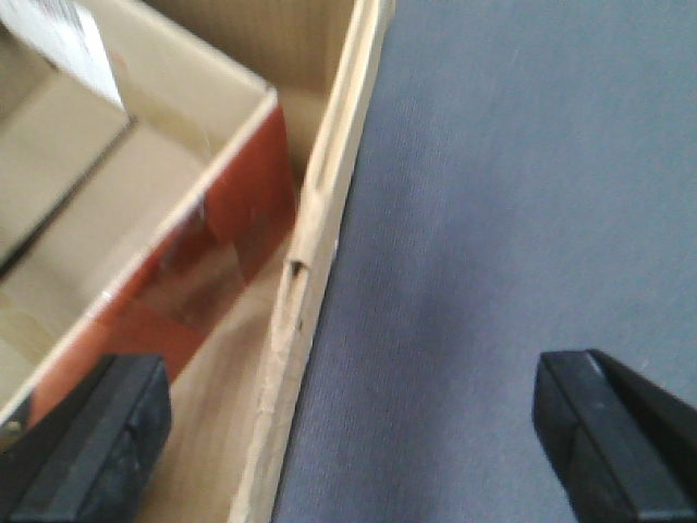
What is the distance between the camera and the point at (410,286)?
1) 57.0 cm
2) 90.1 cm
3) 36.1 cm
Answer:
3
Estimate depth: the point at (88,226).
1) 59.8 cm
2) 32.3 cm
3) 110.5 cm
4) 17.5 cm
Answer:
2
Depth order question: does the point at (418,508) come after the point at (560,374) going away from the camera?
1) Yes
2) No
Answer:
1
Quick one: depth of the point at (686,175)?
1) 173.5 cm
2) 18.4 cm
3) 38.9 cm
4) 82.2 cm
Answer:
3
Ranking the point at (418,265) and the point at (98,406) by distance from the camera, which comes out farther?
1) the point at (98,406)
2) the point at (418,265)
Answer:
2
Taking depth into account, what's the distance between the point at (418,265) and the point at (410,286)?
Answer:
1.6 cm
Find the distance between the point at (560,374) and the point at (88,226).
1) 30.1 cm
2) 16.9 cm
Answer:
1
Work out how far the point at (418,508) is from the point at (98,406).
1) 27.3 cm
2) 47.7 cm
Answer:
1
